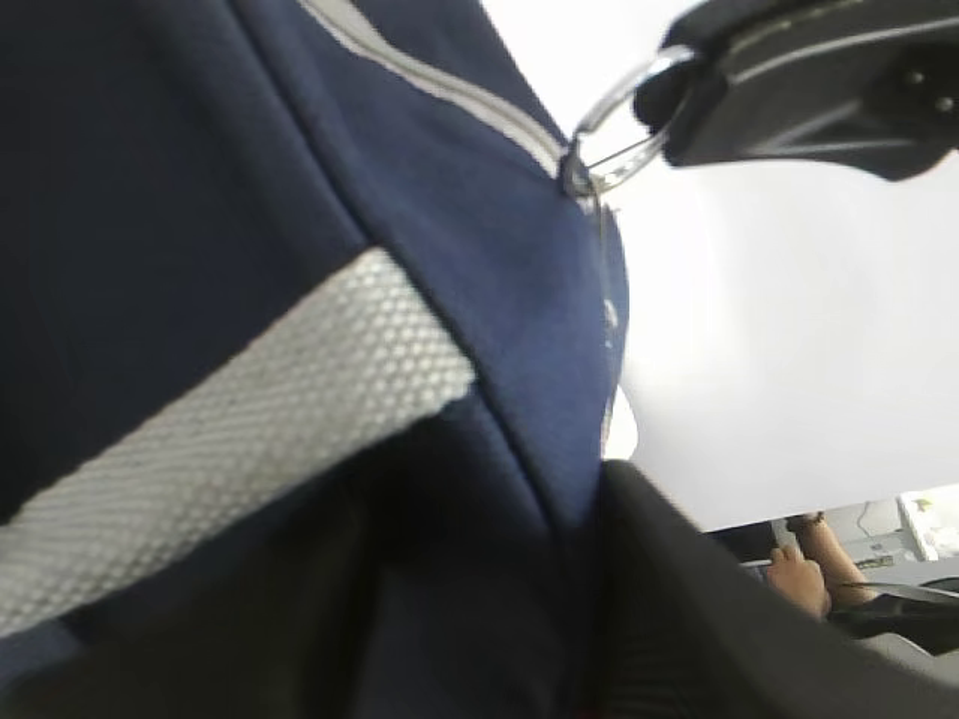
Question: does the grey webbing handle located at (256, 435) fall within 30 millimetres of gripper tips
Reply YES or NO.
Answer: NO.

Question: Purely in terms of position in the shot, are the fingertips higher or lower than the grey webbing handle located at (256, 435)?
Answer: Lower.

